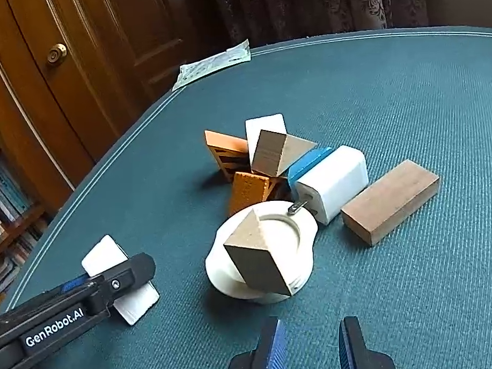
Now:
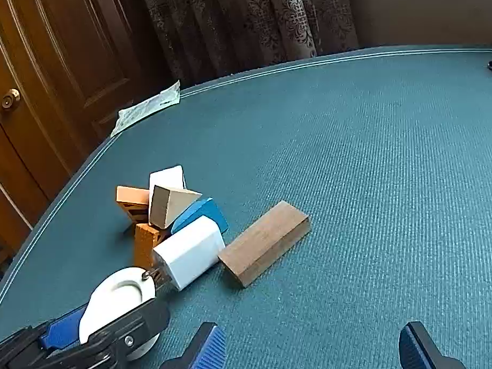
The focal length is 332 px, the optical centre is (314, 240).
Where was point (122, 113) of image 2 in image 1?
[184, 68]
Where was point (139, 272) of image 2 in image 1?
moved
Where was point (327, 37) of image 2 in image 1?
[397, 12]
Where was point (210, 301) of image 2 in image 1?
[331, 258]
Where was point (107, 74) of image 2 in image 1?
[160, 34]
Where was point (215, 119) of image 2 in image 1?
[299, 77]
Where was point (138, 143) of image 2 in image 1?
[205, 98]
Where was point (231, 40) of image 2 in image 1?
[296, 6]
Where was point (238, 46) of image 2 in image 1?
[303, 13]
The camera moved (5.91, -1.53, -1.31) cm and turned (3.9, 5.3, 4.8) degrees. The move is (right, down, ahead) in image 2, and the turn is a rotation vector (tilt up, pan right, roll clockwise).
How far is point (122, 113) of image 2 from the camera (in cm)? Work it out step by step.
In image 1: (184, 68)
Lens distortion: too large to triangulate
Estimated depth ≈ 54.9 cm
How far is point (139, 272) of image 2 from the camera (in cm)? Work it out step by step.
In image 1: it moved, so can't triangulate
Estimated depth ≈ 19.0 cm
